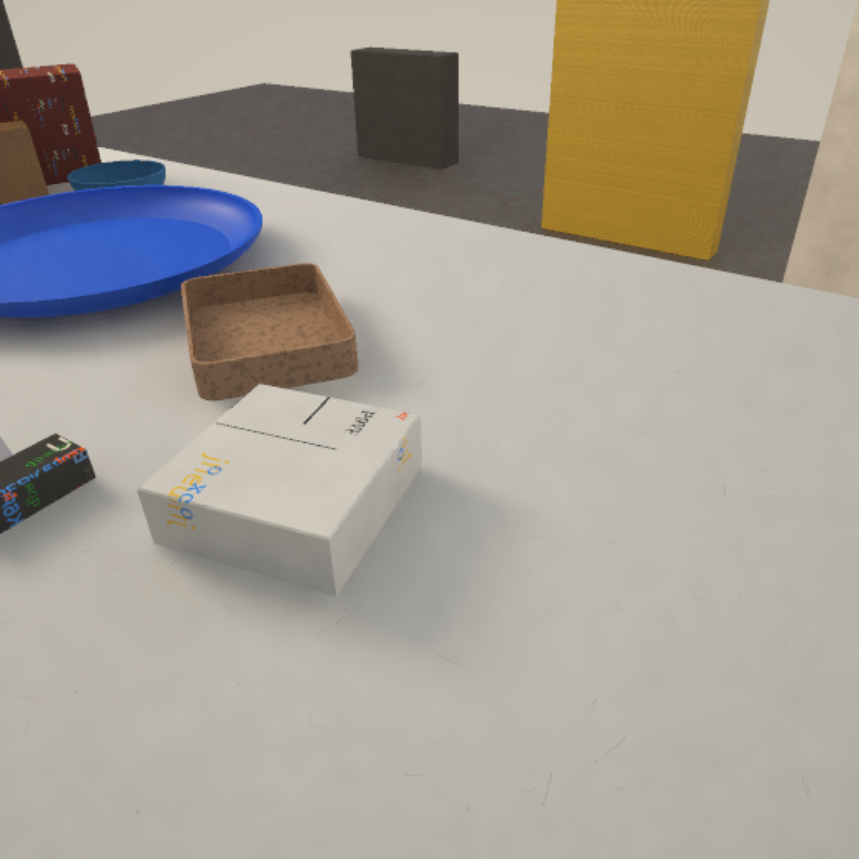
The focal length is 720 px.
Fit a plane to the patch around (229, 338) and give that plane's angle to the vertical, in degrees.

90 degrees

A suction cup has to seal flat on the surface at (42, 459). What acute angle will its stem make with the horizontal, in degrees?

90 degrees

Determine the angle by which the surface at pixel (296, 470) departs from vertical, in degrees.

90 degrees

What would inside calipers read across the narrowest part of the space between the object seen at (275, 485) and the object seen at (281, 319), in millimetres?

41 millimeters

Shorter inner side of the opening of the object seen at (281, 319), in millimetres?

85 millimeters

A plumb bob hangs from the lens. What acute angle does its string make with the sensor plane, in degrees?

34 degrees

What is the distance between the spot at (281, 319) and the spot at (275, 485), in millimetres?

212 millimeters

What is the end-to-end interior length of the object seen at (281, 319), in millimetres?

122 millimeters

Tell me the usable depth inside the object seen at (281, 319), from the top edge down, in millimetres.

20 millimeters

